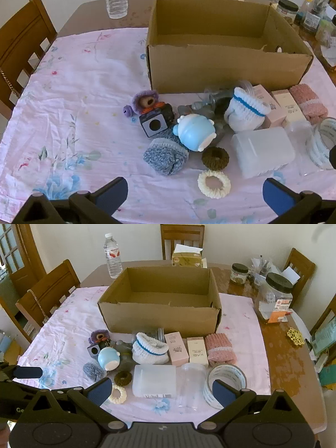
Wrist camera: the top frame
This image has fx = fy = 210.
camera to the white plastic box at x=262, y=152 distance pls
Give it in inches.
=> The camera is 11.0 inches from the white plastic box at x=262, y=152.
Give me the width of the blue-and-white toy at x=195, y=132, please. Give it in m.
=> Just about 0.053 meters.
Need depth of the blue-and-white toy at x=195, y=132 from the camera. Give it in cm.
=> About 25.4 centimeters from the camera.
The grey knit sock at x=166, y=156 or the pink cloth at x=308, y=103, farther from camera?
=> The pink cloth lies farther out.
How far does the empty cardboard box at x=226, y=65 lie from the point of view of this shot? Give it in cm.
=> Roughly 32.5 centimeters from the viewpoint.
